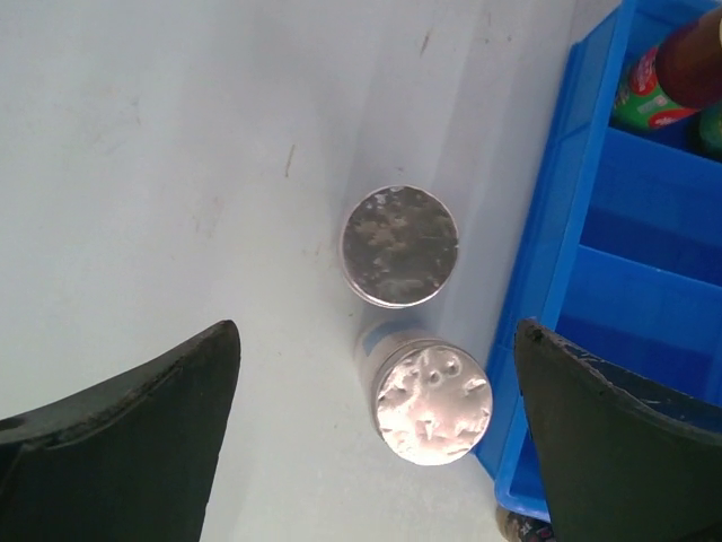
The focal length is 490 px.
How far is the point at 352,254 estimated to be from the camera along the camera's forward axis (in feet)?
0.724

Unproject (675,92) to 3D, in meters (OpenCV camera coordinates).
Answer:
(0.194, -0.111, 0.290)

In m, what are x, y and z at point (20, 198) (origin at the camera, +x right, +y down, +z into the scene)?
(-0.243, -0.052, 0.354)

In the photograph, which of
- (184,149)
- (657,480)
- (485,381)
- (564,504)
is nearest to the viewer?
(657,480)

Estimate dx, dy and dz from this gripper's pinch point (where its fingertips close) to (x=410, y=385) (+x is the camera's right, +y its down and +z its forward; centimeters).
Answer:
(1.8, 3.4, 7.3)

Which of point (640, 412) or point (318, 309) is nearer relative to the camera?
point (640, 412)

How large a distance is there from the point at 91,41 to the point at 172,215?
13.7 centimetres

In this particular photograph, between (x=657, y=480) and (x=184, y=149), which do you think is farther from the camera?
(x=184, y=149)

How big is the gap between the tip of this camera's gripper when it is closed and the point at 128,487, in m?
0.081

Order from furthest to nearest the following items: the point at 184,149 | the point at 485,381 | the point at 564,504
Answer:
the point at 184,149 > the point at 485,381 > the point at 564,504

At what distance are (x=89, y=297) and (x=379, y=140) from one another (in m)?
0.243

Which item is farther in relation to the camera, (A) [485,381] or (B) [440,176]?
(B) [440,176]

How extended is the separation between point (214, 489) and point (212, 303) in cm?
13.9

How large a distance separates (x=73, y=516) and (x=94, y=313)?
0.326m

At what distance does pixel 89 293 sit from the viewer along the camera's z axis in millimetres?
358

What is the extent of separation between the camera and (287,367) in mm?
367

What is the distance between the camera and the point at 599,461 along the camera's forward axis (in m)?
0.089

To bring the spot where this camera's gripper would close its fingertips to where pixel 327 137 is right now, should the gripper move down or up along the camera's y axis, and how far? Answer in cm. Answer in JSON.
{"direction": "up", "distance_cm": 11.9}

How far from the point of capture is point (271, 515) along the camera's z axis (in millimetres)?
367

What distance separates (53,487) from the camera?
0.066m

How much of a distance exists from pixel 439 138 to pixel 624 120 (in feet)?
0.438

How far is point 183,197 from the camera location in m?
0.362

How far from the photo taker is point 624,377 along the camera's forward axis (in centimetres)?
9.4

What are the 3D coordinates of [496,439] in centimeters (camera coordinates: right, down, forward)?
(9.2, 11.3, 32.1)

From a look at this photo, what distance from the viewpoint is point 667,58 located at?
28.7 cm

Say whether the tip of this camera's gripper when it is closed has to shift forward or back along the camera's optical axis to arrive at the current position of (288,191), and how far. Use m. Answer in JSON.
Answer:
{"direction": "forward", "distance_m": 0.218}

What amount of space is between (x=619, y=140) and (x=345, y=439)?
0.295 metres
